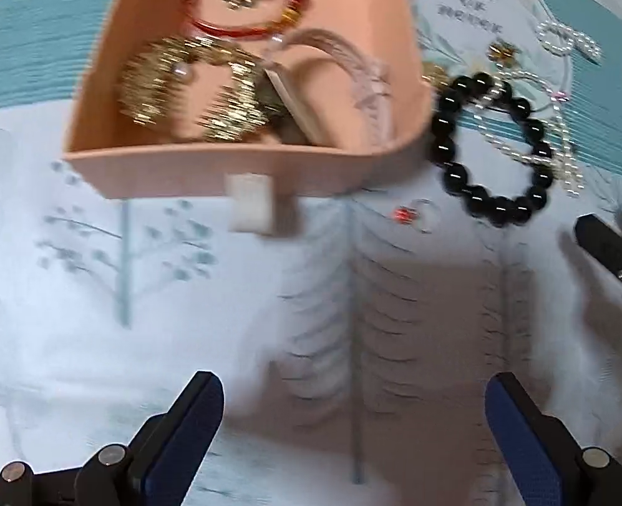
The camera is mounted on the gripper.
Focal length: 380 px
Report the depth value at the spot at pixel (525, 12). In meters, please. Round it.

About 0.23 m.

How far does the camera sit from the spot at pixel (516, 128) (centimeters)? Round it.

Close to 20 cm.

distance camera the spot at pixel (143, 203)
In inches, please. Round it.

6 in from the camera.

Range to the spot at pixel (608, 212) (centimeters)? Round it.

Estimated at 21 cm.

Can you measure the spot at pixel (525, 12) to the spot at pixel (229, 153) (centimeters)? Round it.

27 cm

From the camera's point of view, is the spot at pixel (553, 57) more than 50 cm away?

No

